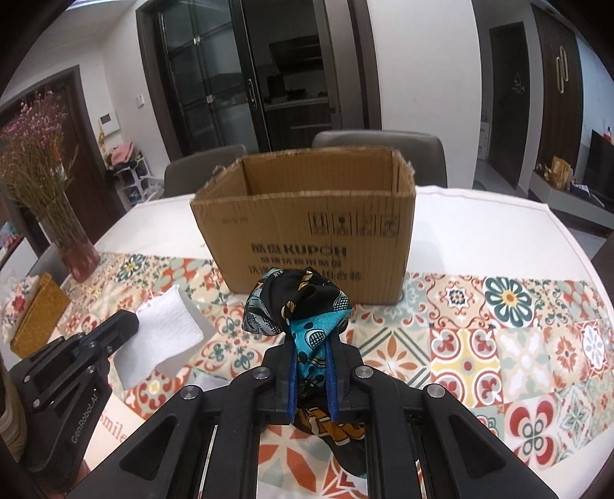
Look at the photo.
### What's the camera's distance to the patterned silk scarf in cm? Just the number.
10.7

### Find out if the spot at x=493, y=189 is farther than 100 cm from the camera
yes

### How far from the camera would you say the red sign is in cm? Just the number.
not in the image

